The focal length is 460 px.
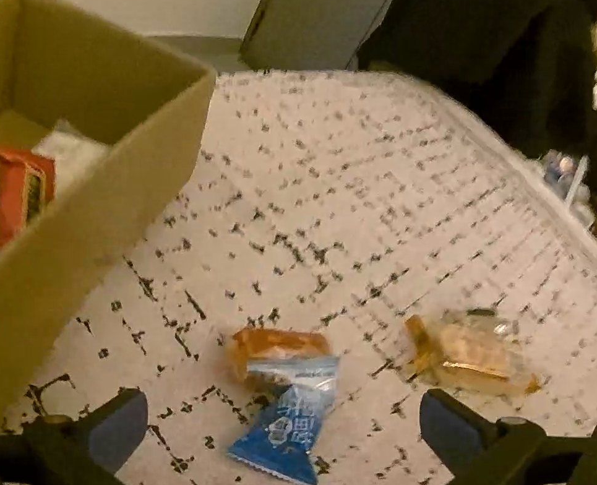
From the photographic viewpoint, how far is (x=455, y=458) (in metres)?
0.106

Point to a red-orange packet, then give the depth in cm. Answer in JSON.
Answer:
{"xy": [21, 193], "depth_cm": 15.0}

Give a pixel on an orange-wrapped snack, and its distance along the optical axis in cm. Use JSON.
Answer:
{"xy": [275, 345], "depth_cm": 21.8}

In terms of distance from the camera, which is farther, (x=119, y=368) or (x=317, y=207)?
(x=317, y=207)

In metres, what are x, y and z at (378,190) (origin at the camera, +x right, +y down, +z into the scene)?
(0.068, -0.045, 0.392)

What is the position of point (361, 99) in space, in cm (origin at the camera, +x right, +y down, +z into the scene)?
(7.2, -16.4, 50.4)

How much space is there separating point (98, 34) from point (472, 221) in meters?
0.356

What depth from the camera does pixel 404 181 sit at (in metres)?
0.419

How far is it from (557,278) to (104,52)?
0.454 metres

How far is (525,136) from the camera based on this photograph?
600 mm

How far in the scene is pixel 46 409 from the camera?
0.172 metres

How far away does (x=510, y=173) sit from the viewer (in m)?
0.548

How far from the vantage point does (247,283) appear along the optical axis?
0.880 ft

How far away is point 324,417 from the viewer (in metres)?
0.222

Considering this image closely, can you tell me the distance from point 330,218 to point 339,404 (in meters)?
0.149

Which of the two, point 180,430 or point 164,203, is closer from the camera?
point 180,430

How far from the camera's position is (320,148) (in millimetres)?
408

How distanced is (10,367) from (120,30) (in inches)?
7.33

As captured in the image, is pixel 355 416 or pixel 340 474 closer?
pixel 340 474
